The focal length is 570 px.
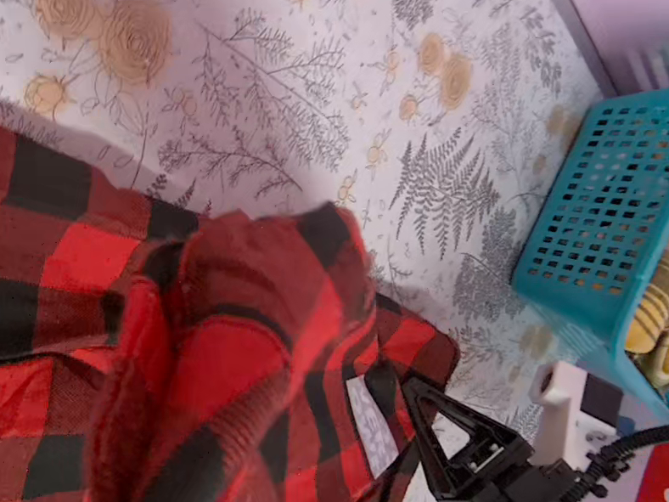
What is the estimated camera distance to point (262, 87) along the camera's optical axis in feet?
1.15

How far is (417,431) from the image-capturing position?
0.47 m

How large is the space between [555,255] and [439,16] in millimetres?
254

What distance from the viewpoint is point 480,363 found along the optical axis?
65.8 centimetres

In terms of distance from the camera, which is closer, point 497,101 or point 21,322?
point 21,322

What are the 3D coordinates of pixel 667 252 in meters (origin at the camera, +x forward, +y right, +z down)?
(0.573, 0.242, -0.001)

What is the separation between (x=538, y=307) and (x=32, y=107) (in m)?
0.51

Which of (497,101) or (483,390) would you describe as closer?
(497,101)

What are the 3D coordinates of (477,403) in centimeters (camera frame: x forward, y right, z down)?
(67.6, 13.0, 14.5)

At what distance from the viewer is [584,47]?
0.64 meters

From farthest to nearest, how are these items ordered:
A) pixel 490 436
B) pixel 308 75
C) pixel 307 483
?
1. pixel 490 436
2. pixel 307 483
3. pixel 308 75

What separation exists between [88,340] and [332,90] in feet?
0.73

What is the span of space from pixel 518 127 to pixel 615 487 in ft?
1.49

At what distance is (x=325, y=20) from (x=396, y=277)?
0.21m

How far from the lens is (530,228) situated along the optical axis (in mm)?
657

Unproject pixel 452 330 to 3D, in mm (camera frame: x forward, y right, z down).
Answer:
(600, 97, 68)

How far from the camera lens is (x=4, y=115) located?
0.23 m

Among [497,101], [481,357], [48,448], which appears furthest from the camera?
[481,357]

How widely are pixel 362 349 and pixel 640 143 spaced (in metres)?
0.32

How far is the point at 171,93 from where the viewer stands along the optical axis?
29.9 centimetres

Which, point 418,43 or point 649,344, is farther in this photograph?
point 649,344

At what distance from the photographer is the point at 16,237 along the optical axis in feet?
0.75

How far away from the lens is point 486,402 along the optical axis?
69.5 cm
